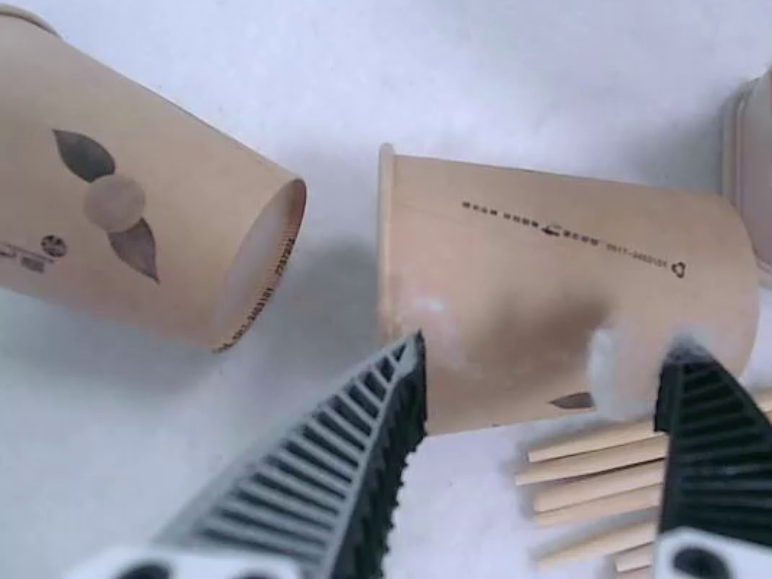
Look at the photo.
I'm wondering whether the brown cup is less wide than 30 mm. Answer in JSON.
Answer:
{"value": false}
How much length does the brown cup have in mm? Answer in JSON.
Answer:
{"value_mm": 83}
